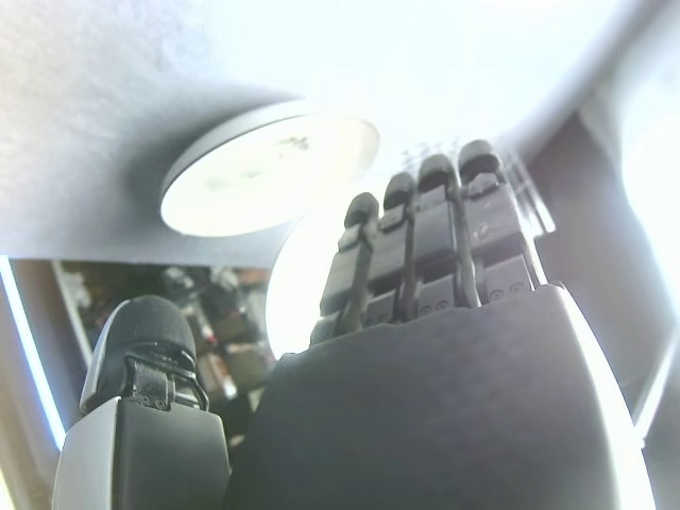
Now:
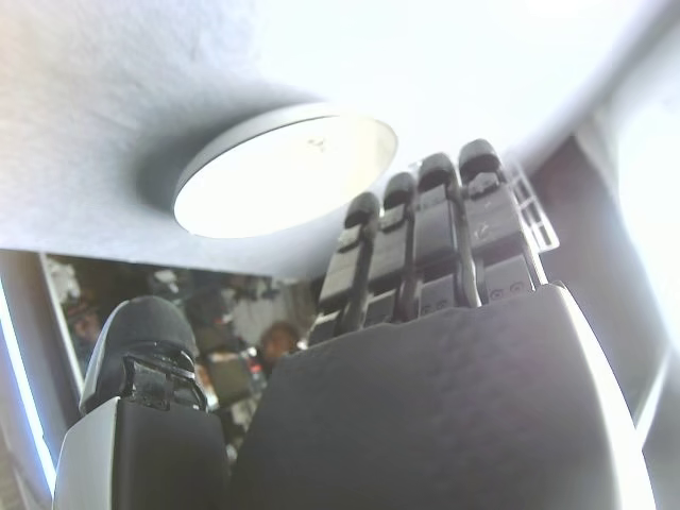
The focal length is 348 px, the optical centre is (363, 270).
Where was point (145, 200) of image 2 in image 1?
[134, 205]
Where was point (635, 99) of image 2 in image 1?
[636, 73]
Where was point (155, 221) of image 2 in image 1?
[149, 224]
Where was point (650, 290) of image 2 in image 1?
[658, 270]
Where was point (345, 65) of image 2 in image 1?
[317, 62]
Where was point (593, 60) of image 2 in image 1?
[586, 35]
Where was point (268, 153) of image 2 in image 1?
[251, 153]
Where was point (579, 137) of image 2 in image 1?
[582, 114]
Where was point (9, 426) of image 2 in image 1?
[30, 423]
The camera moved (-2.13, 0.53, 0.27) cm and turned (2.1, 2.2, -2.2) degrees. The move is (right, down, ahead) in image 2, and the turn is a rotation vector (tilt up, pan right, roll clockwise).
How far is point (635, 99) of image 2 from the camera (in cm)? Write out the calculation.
Same point in image 1: (636, 73)
Lens distortion: small
Without the rotation = (636, 73) rotated by (-2.1, -2.2, 2.2) degrees = (617, 105)
Shift in x = 617 - 635 = -18 px
Pixels from centre = 617 - 363 = 254 px
Depth = (focal length * move right - pixels from centre * move ahead) / shift = (348 * (-2.13) - 254 * 0.27) / (-18) = (-741.24 - 68.58) / (-18) = -809.82 / (-18) = 45.0 cm
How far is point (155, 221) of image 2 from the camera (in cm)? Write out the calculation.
Same point in image 1: (149, 224)
Lens distortion: small
Without the rotation = (149, 224) rotated by (-2.1, -2.2, 2.2) degrees = (133, 227)
Shift in x = 133 - 155 = -22 px
Pixels from centre = 133 - 363 = -230 px
Depth = (focal length * move right - pixels from centre * move ahead) / shift = (348 * (-2.13) - (-230) * 0.27) / (-22) = (-741.24 - (-62.1)) / (-22) = -679.14 / (-22) = 30.9 cm
